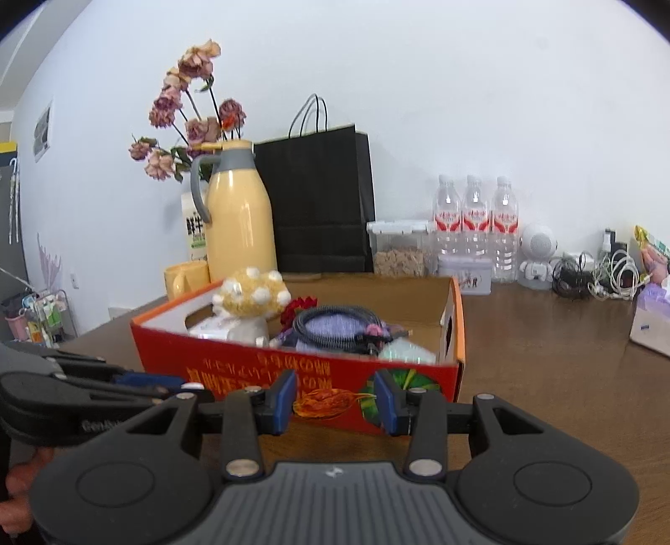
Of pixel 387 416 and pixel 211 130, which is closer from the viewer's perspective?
pixel 387 416

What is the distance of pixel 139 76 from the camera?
2.514ft

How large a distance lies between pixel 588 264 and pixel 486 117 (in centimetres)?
38.5

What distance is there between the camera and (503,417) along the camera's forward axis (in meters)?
0.079

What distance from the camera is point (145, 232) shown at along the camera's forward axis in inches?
37.80

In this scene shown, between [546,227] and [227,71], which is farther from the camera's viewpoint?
[227,71]

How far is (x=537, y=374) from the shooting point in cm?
27.3

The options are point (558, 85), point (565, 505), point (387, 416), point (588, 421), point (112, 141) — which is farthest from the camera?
point (112, 141)

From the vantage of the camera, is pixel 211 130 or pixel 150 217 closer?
pixel 211 130

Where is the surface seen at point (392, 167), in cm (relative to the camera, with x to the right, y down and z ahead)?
(12.7, -30.2, 64.6)

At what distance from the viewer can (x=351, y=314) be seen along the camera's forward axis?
0.347 meters

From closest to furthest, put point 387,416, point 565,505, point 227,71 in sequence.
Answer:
point 565,505
point 387,416
point 227,71

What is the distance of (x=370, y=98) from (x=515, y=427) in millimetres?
732

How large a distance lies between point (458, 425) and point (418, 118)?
686mm

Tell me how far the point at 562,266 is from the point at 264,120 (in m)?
0.797

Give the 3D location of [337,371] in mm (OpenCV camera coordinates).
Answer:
(1, 47, 211)

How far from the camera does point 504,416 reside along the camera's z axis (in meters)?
0.079

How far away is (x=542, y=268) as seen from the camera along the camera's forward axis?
55.4 centimetres

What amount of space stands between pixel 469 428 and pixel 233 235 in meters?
0.533

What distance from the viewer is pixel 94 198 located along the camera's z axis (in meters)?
1.026

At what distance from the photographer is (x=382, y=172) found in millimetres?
656

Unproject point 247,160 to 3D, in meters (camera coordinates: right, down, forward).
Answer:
(-0.169, -0.272, 0.537)

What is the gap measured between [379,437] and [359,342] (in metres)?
0.088
